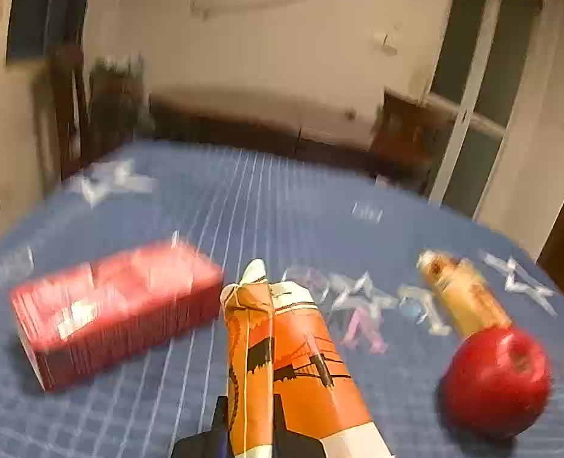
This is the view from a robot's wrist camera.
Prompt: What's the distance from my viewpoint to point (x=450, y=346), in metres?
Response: It's roughly 0.289 metres from the lens.

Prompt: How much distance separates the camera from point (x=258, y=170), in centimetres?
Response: Maybe 56.9 centimetres.

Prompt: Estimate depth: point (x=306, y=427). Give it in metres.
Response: About 0.110 metres.

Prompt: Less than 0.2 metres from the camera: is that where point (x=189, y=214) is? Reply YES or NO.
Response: NO

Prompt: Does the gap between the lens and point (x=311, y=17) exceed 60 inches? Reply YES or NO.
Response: YES

